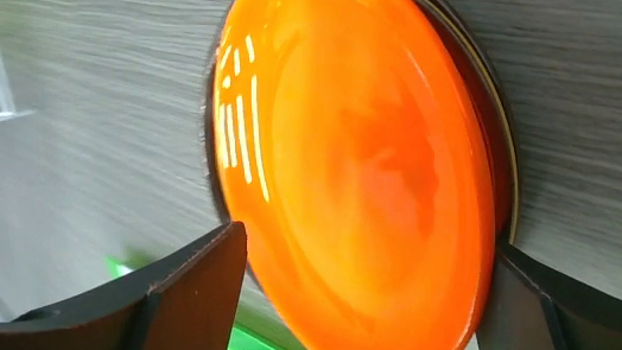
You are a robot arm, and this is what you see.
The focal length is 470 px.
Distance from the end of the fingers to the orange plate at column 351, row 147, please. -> 31 mm.
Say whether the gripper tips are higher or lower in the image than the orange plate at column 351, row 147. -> Lower.
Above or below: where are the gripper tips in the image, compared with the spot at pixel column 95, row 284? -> Above.
